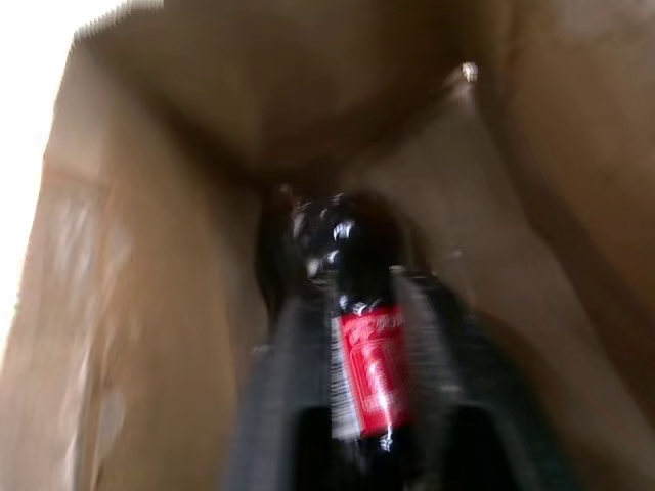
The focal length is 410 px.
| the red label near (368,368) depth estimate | 4 in. |
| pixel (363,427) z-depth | 3 in. |
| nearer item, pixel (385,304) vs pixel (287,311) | Pixel (287,311). |
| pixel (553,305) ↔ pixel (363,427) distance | 3 in. |
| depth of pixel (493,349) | 3 in. |
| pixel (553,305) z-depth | 5 in. |
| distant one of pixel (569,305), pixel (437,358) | Pixel (569,305). |
